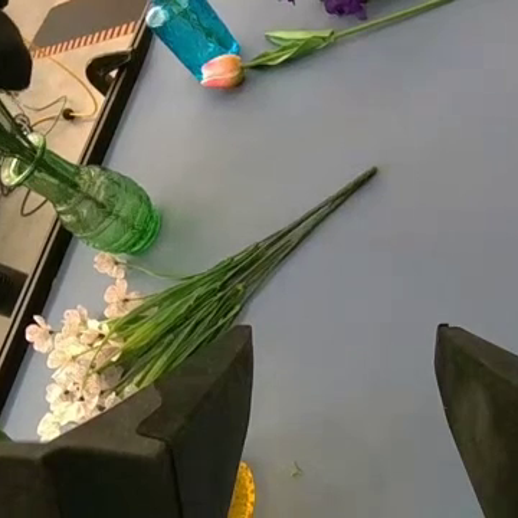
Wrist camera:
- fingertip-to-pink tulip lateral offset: Left 0.097 m.
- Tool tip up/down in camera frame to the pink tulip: Up.
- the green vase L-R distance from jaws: Left 0.186 m.
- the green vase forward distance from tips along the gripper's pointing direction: 0.304 m.
